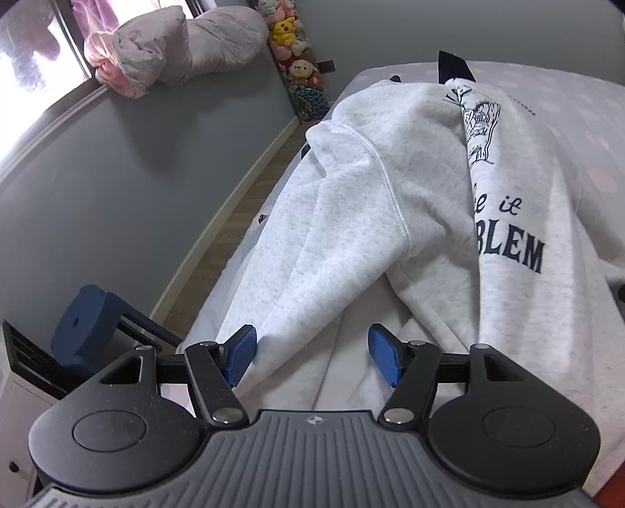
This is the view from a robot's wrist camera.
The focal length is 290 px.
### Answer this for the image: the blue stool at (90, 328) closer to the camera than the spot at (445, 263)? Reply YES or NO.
NO.

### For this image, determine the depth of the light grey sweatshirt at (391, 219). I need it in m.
~0.156m.

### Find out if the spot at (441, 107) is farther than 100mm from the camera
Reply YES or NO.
YES.

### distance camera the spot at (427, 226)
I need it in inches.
~6.1in.

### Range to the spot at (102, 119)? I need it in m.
~0.763m.

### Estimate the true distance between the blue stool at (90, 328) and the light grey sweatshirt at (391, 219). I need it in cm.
~73.5cm.

